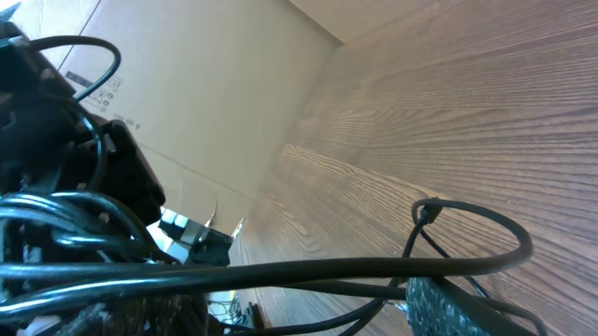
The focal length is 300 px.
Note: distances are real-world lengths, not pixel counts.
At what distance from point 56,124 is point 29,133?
1.3 centimetres

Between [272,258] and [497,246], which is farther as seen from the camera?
[272,258]

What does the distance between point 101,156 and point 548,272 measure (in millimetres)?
339

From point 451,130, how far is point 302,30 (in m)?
0.772

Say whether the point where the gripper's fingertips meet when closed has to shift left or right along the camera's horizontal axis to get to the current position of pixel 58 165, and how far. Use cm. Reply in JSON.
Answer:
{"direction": "left", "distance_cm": 12.3}

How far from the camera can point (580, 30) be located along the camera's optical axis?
318 mm

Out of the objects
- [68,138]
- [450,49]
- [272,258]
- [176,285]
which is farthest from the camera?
[272,258]

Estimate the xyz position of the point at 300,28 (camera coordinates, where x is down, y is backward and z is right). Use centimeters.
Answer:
(-46.9, -102.8, 1.3)

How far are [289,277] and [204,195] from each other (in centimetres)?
100.3

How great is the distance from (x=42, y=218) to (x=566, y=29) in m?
0.486

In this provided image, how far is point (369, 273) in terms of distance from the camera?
3.09 inches

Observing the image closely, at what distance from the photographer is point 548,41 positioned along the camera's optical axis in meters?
0.345

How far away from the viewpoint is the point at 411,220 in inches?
15.56

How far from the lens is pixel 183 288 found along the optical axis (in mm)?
73

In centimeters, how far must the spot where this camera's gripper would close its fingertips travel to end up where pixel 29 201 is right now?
12.5

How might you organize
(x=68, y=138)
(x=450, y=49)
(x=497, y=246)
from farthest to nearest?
(x=450, y=49) > (x=497, y=246) > (x=68, y=138)

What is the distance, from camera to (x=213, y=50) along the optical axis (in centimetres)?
96.8

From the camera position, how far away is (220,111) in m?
1.002

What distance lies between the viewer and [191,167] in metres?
1.001

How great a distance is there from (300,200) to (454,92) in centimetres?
41.1

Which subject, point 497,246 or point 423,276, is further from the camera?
point 497,246

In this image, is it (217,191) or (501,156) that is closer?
(501,156)

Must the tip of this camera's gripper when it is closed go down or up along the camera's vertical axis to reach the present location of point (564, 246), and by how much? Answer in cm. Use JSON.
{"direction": "down", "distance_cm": 3.0}

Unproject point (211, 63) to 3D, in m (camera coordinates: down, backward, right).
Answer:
(-0.329, -0.972, -0.273)

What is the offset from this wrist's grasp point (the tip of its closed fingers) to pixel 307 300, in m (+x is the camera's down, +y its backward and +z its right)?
(0.193, -0.420, 0.019)

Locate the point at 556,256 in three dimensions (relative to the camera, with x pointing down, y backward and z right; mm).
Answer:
(73, -245, 212)

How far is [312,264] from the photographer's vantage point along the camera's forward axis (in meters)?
0.076
